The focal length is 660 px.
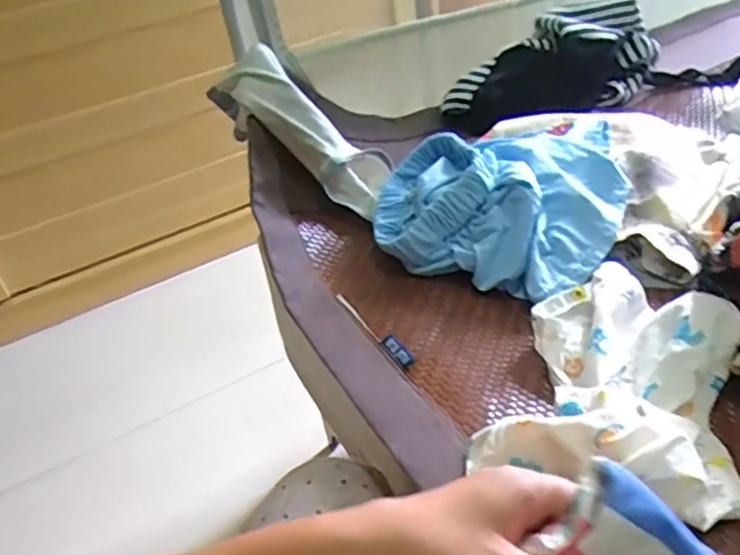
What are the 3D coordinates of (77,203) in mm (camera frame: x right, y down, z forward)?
(-541, -137, 1242)

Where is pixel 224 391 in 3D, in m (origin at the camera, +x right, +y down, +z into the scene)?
(-0.250, 0.196, 1.143)

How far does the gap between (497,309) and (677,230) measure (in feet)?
0.578

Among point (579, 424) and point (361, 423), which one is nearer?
point (579, 424)

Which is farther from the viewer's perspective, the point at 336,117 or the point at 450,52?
the point at 450,52

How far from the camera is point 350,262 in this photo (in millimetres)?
646

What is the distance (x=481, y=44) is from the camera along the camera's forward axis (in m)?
0.946

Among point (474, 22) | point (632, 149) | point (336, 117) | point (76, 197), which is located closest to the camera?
point (632, 149)

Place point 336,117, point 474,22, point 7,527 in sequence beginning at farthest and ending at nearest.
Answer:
point 7,527, point 474,22, point 336,117

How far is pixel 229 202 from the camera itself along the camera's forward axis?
4.575 feet

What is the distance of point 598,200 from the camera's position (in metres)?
0.609

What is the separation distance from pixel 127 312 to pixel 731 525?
121.2 centimetres

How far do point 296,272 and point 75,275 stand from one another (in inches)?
32.89

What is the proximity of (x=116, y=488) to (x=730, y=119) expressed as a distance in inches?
41.64

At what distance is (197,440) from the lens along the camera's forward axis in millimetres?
1147

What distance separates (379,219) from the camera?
642 mm

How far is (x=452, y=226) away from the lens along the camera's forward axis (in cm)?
60.1

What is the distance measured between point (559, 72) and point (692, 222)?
0.344 meters

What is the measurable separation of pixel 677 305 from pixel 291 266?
1.097ft

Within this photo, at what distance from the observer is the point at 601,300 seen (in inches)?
20.58

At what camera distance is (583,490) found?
0.322 meters

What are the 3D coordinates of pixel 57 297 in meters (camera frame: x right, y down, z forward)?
(-0.596, 0.037, 1.280)

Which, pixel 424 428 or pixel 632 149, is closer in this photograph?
pixel 424 428
